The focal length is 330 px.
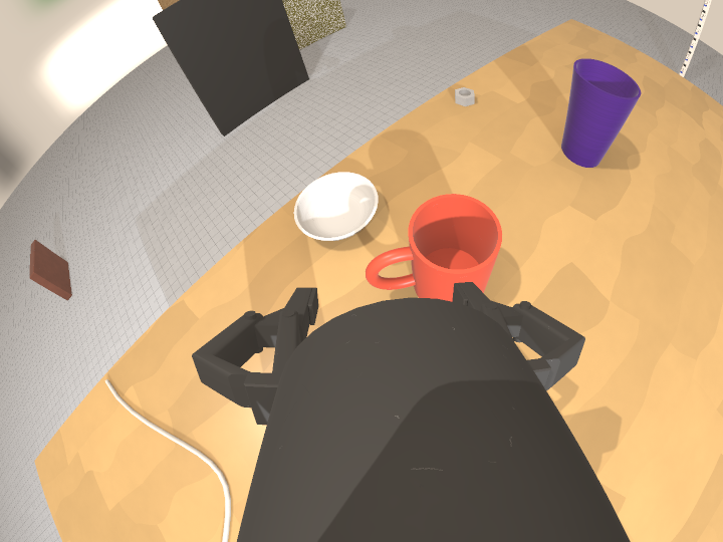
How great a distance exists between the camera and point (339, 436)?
0.134ft

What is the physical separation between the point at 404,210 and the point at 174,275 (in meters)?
1.16

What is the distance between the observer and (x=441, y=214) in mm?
252

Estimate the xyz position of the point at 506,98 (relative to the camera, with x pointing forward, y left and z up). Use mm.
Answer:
(389, -201, 239)

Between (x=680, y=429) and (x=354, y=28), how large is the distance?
8.409ft

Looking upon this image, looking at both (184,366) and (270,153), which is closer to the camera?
(184,366)

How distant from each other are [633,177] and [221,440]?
1.744 feet

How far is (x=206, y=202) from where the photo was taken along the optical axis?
1.33 meters

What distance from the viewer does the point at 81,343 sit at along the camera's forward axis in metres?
1.13

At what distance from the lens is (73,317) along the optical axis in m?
1.21

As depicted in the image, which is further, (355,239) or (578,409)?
(355,239)

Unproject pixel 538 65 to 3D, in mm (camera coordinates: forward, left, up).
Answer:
(421, -292, 338)

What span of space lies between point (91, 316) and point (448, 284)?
5.376 feet

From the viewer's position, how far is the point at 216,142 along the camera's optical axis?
153.1cm

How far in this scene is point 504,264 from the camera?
285 millimetres

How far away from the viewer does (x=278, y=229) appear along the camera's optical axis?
350 mm

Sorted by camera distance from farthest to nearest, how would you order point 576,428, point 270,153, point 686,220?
point 270,153, point 686,220, point 576,428
